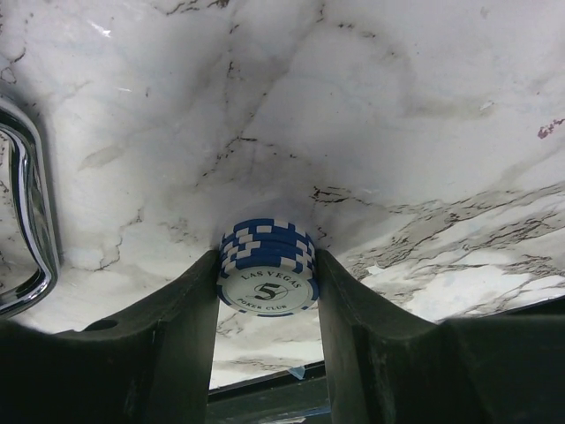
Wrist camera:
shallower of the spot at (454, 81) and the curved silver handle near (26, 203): The spot at (454, 81)
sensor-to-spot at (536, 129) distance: 0.103 meters
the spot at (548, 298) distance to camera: 0.169 meters
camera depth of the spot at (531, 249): 0.143 meters
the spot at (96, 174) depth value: 0.120 meters
